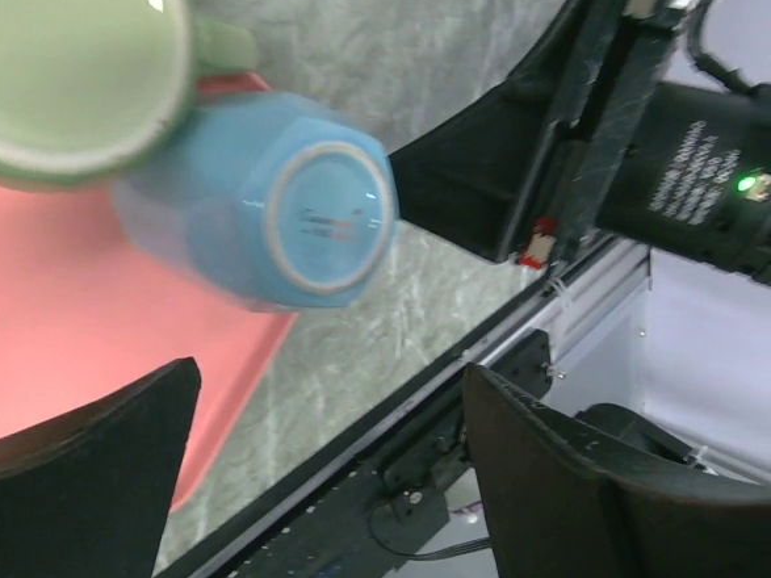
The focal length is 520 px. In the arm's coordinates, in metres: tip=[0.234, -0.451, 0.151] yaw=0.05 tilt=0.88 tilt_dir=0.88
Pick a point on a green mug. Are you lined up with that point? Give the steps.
Green mug: at (50, 71)
Going straight down, the gripper lands at: (166, 288)
Offset right in the picture ≈ -0.054 m
Offset up in the picture ≈ 0.079 m
Picture right, in the arm's axes = (cos(yaw), sin(yaw)) = (cos(0.05), sin(0.05)) = (0.999, 0.050)
Picture up, in the arm's axes = (-sin(yaw), cos(yaw)) = (-0.050, 0.999)
Move = offset right * picture right + offset up * picture up = -0.054 * (0.999, 0.050) + 0.079 * (-0.050, 0.999) = (-0.058, 0.076) m
Target = tip + move = (0.234, -0.451) + (-0.058, 0.076) = (0.176, -0.375) m
Distance to move = sqrt((-0.058)^2 + 0.076^2) = 0.096 m
Lined up (within 0.02 m)? 0.096 >= 0.02, so no
